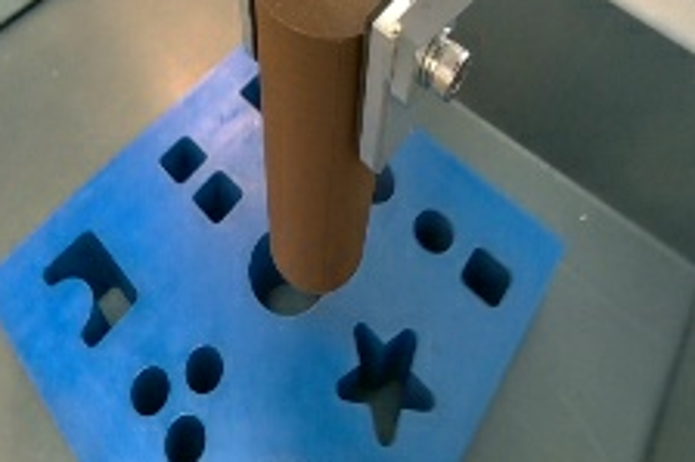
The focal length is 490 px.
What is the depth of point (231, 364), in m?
0.238
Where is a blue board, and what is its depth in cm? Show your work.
Position in the image: (144, 317)
Opposite edges: (39, 230), (468, 447)
Span in the image = √((468 - 39)² + (447 - 230)²) = 481 px
Physical span ≈ 24.3 cm
Depth = focal length × physical span / span in the image = 490 × 24.3 / 481 = 24.8 cm
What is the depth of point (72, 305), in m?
0.254
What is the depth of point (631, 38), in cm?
29.5
